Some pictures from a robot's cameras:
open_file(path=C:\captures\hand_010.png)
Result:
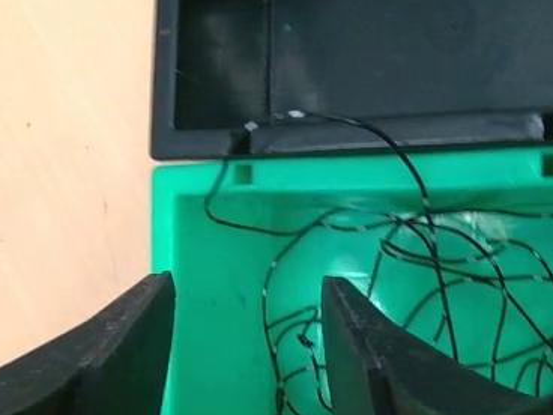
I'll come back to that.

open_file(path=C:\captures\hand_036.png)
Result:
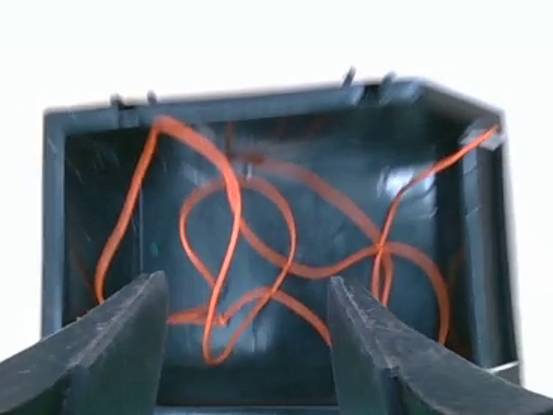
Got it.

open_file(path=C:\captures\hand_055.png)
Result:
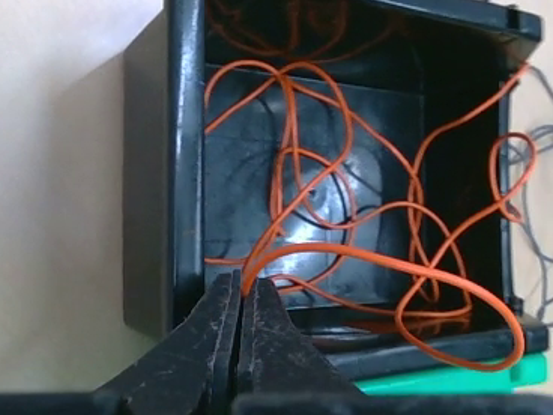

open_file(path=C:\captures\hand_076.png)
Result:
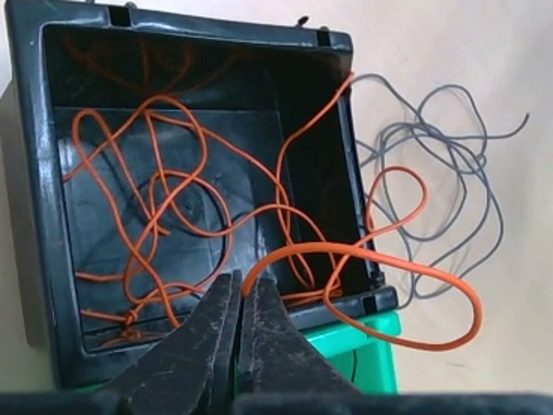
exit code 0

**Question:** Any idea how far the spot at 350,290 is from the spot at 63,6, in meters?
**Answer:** 0.160 metres

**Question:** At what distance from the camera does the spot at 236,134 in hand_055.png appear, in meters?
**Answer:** 0.232 metres

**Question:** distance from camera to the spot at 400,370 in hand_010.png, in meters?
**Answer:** 0.085 metres

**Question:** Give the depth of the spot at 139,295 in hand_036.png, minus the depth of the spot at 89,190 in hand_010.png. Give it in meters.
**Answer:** -0.180 metres

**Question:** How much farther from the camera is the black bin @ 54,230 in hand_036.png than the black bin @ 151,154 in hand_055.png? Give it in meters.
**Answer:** 0.037 metres

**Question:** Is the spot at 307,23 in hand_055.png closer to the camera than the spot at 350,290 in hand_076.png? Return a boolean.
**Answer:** true

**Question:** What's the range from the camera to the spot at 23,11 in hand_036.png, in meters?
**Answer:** 0.314 metres

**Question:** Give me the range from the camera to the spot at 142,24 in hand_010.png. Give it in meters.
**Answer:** 0.297 metres

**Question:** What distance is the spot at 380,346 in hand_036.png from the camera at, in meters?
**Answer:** 0.095 metres

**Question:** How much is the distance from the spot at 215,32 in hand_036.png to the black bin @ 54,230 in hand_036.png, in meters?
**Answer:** 0.138 metres

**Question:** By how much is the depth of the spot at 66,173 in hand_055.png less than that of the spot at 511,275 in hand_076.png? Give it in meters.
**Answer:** 0.227 metres

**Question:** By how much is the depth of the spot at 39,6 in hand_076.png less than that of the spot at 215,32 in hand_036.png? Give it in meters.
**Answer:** 0.119 metres

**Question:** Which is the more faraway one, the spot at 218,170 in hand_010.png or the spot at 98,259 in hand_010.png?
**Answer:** the spot at 98,259 in hand_010.png

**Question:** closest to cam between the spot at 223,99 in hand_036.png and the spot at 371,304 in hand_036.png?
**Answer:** the spot at 371,304 in hand_036.png

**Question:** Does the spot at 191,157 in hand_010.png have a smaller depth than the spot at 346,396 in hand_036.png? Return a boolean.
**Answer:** false

